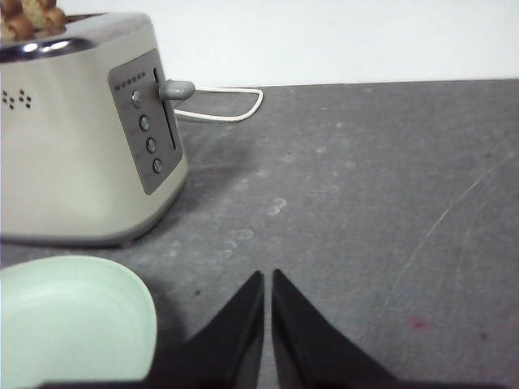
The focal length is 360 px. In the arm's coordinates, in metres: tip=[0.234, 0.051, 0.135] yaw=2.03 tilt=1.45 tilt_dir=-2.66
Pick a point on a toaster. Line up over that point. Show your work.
Toaster: pixel (94, 164)
Going straight down, the gripper lands: below the picture
Error right in the picture: about -0.140 m
Error up in the picture: about 0.172 m
Picture right, in the arm's axes = (cos(yaw), sin(yaw)) = (cos(2.03), sin(2.03)) = (-0.443, 0.896)
Picture up, in the arm's axes = (-sin(yaw), cos(yaw)) = (-0.896, -0.443)
Move = error right * picture right + error up * picture up = -0.140 * (-0.443, 0.896) + 0.172 * (-0.896, -0.443) = (-0.092, -0.202) m
Target = tip + move = (0.234, 0.051) + (-0.092, -0.202) = (0.142, -0.151) m
Length of the move = sqrt((-0.092)^2 + (-0.202)^2) = 0.222 m
Lined up before moving (within 0.02 m)? 0.222 >= 0.02, so no
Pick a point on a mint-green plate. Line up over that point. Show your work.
Mint-green plate: pixel (79, 318)
Going straight down, the gripper lands: below the picture
Error right in the picture: about -0.159 m
Error up in the picture: about 0.103 m
Picture right, in the arm's axes = (cos(yaw), sin(yaw)) = (cos(2.03), sin(2.03)) = (-0.443, 0.896)
Picture up, in the arm's axes = (-sin(yaw), cos(yaw)) = (-0.896, -0.443)
Move = error right * picture right + error up * picture up = -0.159 * (-0.443, 0.896) + 0.103 * (-0.896, -0.443) = (-0.022, -0.188) m
Target = tip + move = (0.234, 0.051) + (-0.022, -0.188) = (0.212, -0.137) m
Length of the move = sqrt((-0.022)^2 + (-0.188)^2) = 0.189 m
Lined up before moving (within 0.02 m)? 0.189 >= 0.02, so no
